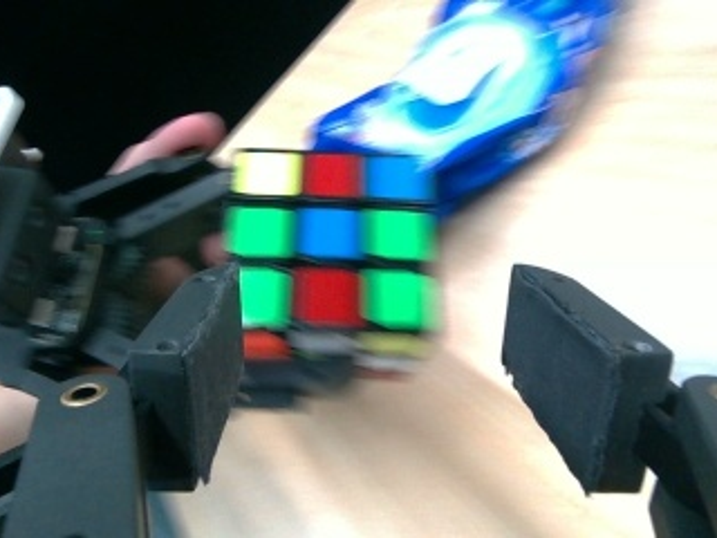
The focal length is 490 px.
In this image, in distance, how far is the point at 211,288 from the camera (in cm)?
8.5

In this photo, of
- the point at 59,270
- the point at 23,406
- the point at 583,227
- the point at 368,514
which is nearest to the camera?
the point at 59,270

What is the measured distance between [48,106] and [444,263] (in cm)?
55.9

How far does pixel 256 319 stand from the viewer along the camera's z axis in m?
0.133

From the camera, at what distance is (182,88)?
66.3 centimetres

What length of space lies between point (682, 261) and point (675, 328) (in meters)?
0.028

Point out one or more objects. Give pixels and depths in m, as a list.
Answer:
- cube [332, 254]: 0.140 m
- blue packet [487, 90]: 0.273 m

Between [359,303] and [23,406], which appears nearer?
[359,303]

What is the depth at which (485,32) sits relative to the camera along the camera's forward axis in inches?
11.36

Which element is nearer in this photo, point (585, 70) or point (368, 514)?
point (368, 514)

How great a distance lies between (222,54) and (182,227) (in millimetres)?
603

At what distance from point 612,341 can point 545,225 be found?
175mm

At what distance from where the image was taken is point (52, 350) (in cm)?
15.5

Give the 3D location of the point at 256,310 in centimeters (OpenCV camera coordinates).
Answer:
(-2.8, 1.1, 13.4)

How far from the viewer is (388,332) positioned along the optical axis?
0.134m

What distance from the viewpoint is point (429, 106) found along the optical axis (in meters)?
0.283

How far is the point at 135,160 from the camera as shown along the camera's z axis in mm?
193

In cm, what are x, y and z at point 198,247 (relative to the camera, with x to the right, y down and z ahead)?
(-6.2, -0.8, 18.6)
